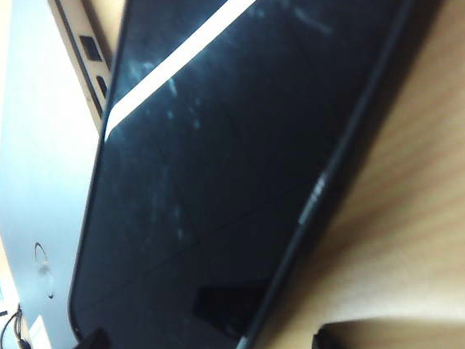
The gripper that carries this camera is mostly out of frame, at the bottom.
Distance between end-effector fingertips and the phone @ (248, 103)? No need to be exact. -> 2 inches
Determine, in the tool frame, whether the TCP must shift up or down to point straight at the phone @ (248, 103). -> up
